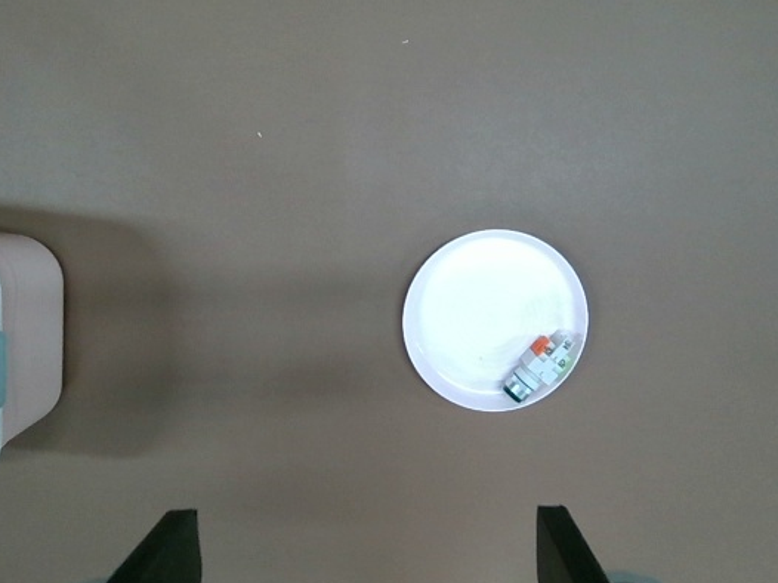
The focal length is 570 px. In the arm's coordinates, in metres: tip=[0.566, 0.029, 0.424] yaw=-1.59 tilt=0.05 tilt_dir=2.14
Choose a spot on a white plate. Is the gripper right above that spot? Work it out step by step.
White plate: pixel (496, 289)
Going straight down, the gripper lands at: (409, 308)
Offset right in the image: about 0.088 m
Offset up in the image: about 0.018 m
Image right, in the arm's axes = (cos(yaw), sin(yaw)) = (cos(-1.59), sin(-1.59)) = (-0.019, -1.000)
Image up, in the arm's axes = (-sin(yaw), cos(yaw)) = (1.000, -0.019)
Move = offset right * image right + offset up * image up = 0.088 * (-0.019, -1.000) + 0.018 * (1.000, -0.019) = (0.016, -0.088) m
Goal = tip + move = (0.566, 0.029) + (0.016, -0.088) = (0.582, -0.059) m
Distance to move = sqrt(0.016^2 + (-0.088)^2) = 0.089 m
Lined up (within 0.02 m)? 0.089 >= 0.02, so no
